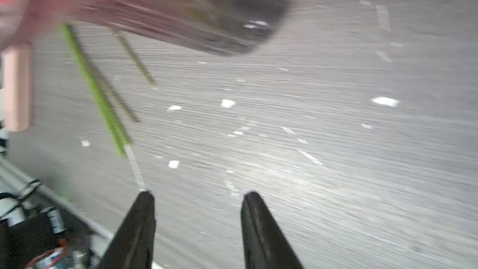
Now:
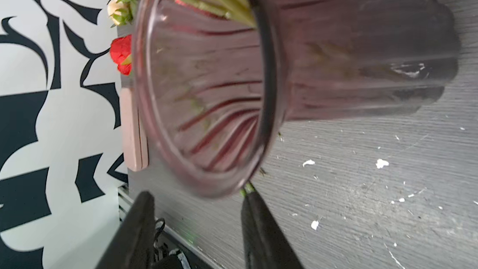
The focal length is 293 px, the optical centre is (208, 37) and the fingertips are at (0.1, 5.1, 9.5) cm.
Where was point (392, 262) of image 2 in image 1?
[226, 186]
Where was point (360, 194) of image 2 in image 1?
[209, 132]
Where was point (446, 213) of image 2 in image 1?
[264, 139]
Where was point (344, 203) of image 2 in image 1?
[196, 141]
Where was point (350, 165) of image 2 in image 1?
[205, 107]
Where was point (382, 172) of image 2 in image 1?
[226, 110]
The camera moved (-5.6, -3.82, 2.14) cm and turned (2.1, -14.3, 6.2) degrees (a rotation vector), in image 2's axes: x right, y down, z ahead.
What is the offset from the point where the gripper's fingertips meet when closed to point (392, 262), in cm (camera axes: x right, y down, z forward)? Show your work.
Same point in image 1: (226, 186)
Lens distortion: small
Without the rotation = (226, 186) rotated by (-2.1, 14.3, -6.2) degrees = (322, 202)
Shift in x = 322 - 392 = -70 px
Pixels from centre = 322 - 208 = 114 px
Depth = (focal length · move right - pixels from centre · move ahead) / shift = (293 · (-5.6) - 114 · 2.14) / (-70) = (-1640.8 - 243.96) / (-70) = -1884.76 / (-70) = 26.9 cm
Right of the camera ≈ 17.1 cm
Down from the camera ≈ 19.3 cm
From the fingertips = (right, down, depth) - fingertips = (17.1, 19.3, 26.9) - (0.1, 5.1, 9.5) = (17.0, 14.2, 17.4) cm
Between the fingers? no
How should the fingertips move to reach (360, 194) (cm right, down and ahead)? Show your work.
Same point in image 1: (209, 132)
Lens distortion: small
Without the rotation = (209, 132) rotated by (-2.1, 14.3, -6.2) degrees = (296, 143)
Shift in x = 296 - 360 = -64 px
Pixels from centre = 296 - 208 = 88 px
Depth = (focal length · move right - pixels from centre · move ahead) / shift = (293 · (-5.6) - 88 · 2.14) / (-64) = (-1640.8 - 188.32) / (-64) = -1829.12 / (-64) = 28.6 cm
Right of the camera ≈ 15.0 cm
Down from the camera ≈ 14.4 cm
From the fingertips = (right, down, depth) - fingertips = (15.0, 14.4, 28.6) - (0.1, 5.1, 9.5) = (14.9, 9.3, 19.1) cm
Between the fingers? no
